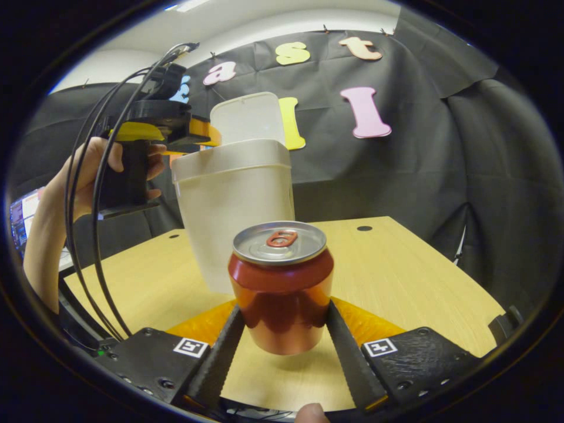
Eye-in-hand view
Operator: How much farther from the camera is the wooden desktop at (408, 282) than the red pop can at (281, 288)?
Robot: 17.9 centimetres
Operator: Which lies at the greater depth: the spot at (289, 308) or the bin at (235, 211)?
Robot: The bin at (235, 211)
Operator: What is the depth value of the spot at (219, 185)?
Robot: 27.5 centimetres
